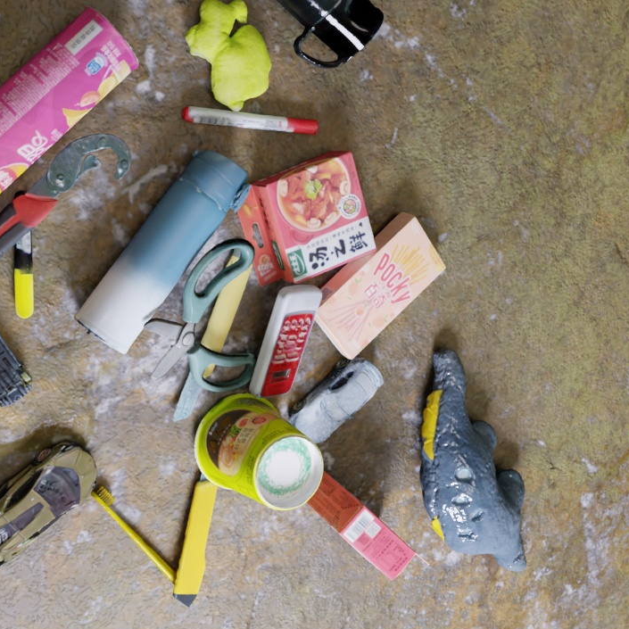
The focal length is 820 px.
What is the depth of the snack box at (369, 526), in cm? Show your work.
Edge pixels: (317, 489), (404, 568)
True size parallel to the image plane ≈ 13.6 cm
Size in the image = sqrt((404 - 317)^2 + (568 - 489)^2) = 118 px
Depth = focal length * true size / size in the image = 820 * 13.6 / 118 = 94.5 cm
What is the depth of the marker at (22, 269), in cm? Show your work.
Edge pixels: (24, 235), (23, 319)
True size parallel to the image plane ≈ 8.2 cm
Size in the image = sqrt((24 - 23)^2 + (319 - 235)^2) = 84 px
Depth = focal length * true size / size in the image = 820 * 8.2 / 84 = 80.0 cm
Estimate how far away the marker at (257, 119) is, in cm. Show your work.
Edge pixels: (181, 113), (318, 128)
True size parallel to the image plane ≈ 14.1 cm
Size in the image = sqrt((318 - 181)^2 + (128 - 113)^2) = 138 px
Depth = focal length * true size / size in the image = 820 * 14.1 / 138 = 83.8 cm
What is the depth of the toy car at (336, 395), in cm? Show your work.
Edge pixels: (301, 432), (372, 363)
True size parallel to the image plane ≈ 11.4 cm
Size in the image = sqrt((372 - 301)^2 + (432 - 363)^2) = 99 px
Depth = focal length * true size / size in the image = 820 * 11.4 / 99 = 94.4 cm
